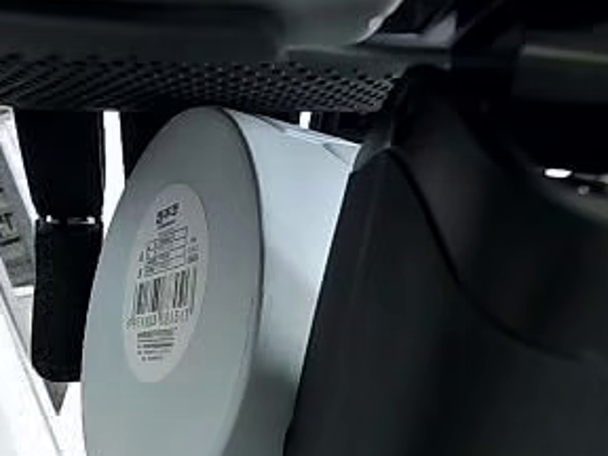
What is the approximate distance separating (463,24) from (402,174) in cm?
1.5

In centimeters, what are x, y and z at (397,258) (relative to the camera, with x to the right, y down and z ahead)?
(0.9, 0.3, 6.2)

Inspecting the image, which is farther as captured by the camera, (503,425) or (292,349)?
(292,349)

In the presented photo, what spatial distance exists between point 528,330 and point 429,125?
0.020 meters

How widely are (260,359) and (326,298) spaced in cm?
1.3

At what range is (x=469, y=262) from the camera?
2.19 inches

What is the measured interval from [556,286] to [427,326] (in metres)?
0.011

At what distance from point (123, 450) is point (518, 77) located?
0.079 m

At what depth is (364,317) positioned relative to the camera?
2.59 inches

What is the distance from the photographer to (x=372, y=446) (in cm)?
6.4

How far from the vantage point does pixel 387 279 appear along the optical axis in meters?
0.063

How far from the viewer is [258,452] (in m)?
0.081

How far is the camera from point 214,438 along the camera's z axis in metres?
0.081

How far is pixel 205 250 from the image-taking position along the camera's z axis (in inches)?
3.63

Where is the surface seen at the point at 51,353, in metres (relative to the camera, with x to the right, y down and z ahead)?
(-0.059, 0.030, 0.145)

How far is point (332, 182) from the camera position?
9.5 centimetres

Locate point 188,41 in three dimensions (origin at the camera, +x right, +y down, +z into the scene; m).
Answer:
(-0.010, -0.016, 0.056)

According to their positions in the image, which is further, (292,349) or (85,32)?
(292,349)

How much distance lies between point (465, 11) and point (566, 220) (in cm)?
2.3

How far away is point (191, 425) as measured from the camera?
86mm
